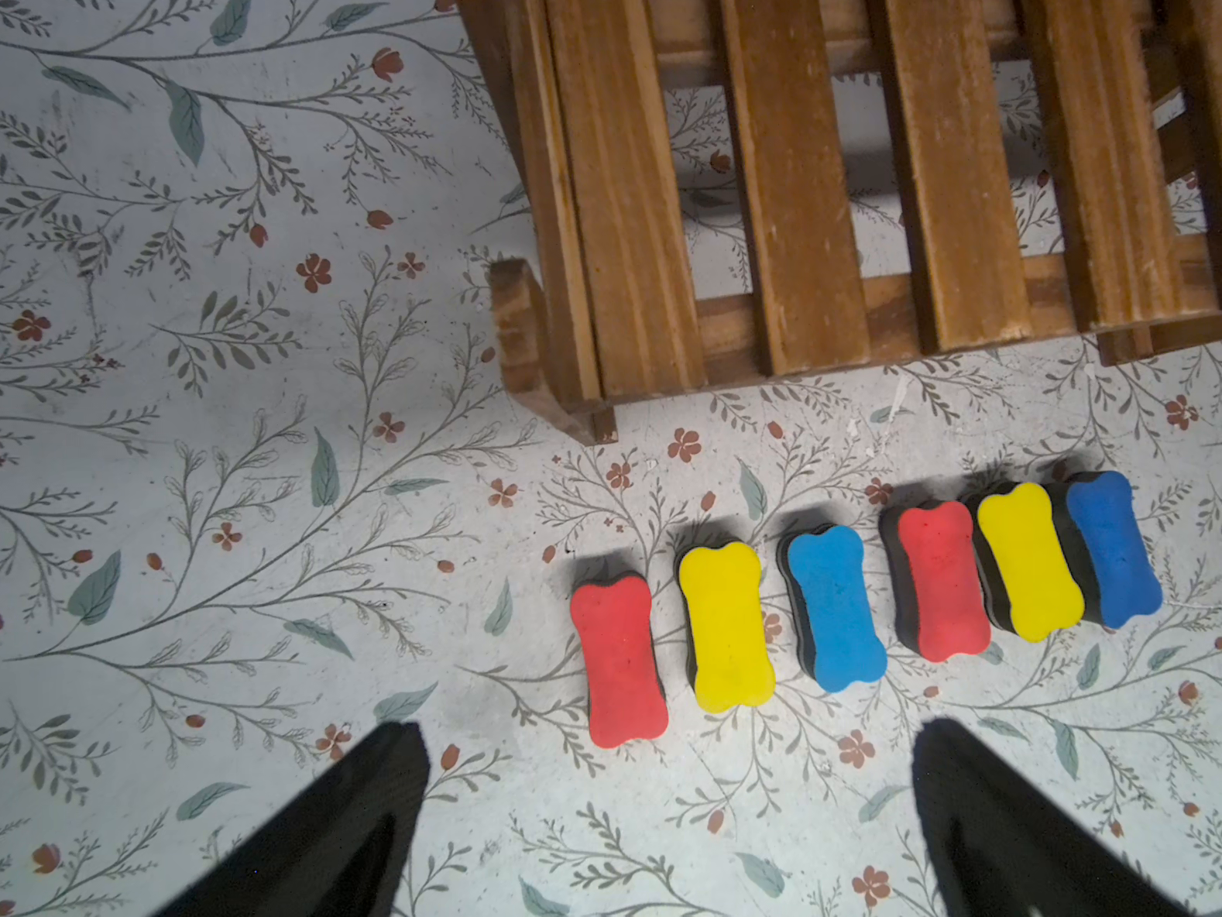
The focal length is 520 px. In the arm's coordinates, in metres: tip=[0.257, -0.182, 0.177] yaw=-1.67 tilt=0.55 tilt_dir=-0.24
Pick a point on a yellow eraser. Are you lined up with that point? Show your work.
Yellow eraser: pixel (731, 667)
Going straight down, the gripper lands at: (632, 597)
Gap right in the picture ≈ 0.046 m
Gap up in the picture ≈ -0.030 m
Picture right, in the arm's axes = (cos(yaw), sin(yaw)) = (cos(-1.67), sin(-1.67)) = (-0.099, -0.995)
Picture up, in the arm's axes = (-sin(yaw), cos(yaw)) = (0.995, -0.099)
Move = gap right × picture right + gap up × picture up = 0.046 × (-0.099, -0.995) + (-0.030) × (0.995, -0.099) = (-0.034, -0.043) m
Target = tip + move = (0.257, -0.182) + (-0.034, -0.043) = (0.223, -0.225) m
Distance to move = √((-0.034)² + (-0.043)²) = 0.055 m
Lined up (within 0.02 m)? 0.055 ≥ 0.02, so no
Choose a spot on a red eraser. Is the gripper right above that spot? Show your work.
Red eraser: pixel (612, 609)
Going straight down, the gripper lands at: (632, 597)
Gap right in the picture ≈ -0.009 m
Gap up in the picture ≈ -0.005 m
Picture right, in the arm's axes = (cos(yaw), sin(yaw)) = (cos(-1.67), sin(-1.67)) = (-0.099, -0.995)
Picture up, in the arm's axes = (-sin(yaw), cos(yaw)) = (0.995, -0.099)
Move = gap right × picture right + gap up × picture up = -0.009 × (-0.099, -0.995) + (-0.005) × (0.995, -0.099) = (-0.004, 0.009) m
Target = tip + move = (0.257, -0.182) + (-0.004, 0.009) = (0.253, -0.173) m
Distance to move = √((-0.004)² + 0.009²) = 0.010 m
Lined up (within 0.02 m)? 0.010 < 0.02, so yes
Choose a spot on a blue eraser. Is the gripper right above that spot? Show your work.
Blue eraser: pixel (839, 647)
Going straight down, the gripper lands at: (632, 597)
Gap right in the picture ≈ 0.098 m
Gap up in the picture ≈ -0.022 m
Picture right, in the arm's axes = (cos(yaw), sin(yaw)) = (cos(-1.67), sin(-1.67)) = (-0.099, -0.995)
Picture up, in the arm's axes = (-sin(yaw), cos(yaw)) = (0.995, -0.099)
Move = gap right × picture right + gap up × picture up = 0.098 × (-0.099, -0.995) + (-0.022) × (0.995, -0.099) = (-0.032, -0.095) m
Target = tip + move = (0.257, -0.182) + (-0.032, -0.095) = (0.225, -0.277) m
Distance to move = √((-0.032)² + (-0.095)²) = 0.100 m
Lined up (within 0.02 m)? 0.100 ≥ 0.02, so no
